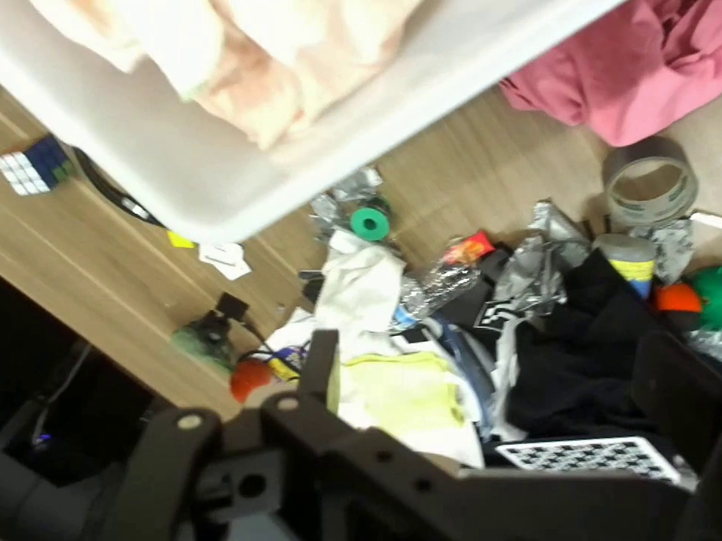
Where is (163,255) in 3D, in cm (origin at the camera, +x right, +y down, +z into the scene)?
(-30.9, -2.3, 88.2)

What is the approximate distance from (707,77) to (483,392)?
1.552 feet

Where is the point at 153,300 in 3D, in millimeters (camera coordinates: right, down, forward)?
(-353, 51, 959)

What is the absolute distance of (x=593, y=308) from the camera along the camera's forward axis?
24.75 inches

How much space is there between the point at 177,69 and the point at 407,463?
25.4cm

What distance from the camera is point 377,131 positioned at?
0.261m

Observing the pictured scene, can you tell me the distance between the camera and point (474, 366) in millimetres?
780

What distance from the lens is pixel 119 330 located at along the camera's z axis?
103.7 centimetres

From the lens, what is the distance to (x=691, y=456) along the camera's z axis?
0.126 m

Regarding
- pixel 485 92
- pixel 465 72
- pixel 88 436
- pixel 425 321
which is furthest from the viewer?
pixel 88 436

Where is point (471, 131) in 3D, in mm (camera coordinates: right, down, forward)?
(126, -158, 624)

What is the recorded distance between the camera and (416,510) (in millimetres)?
78

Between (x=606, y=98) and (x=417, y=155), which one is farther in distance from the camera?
(x=417, y=155)

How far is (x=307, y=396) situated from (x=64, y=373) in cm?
254.8

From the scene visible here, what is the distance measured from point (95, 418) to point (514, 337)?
212.9 cm

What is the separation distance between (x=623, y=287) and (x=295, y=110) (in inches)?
17.46

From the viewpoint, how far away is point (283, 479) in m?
0.115

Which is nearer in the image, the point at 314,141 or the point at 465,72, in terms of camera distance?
the point at 465,72

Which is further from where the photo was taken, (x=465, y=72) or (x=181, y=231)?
(x=181, y=231)

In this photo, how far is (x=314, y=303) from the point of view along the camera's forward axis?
2.796ft

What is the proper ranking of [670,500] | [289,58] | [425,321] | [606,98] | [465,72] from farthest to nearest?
[425,321] → [606,98] → [289,58] → [465,72] → [670,500]

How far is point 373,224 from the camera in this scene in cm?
71.4

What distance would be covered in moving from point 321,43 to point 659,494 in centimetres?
25.9
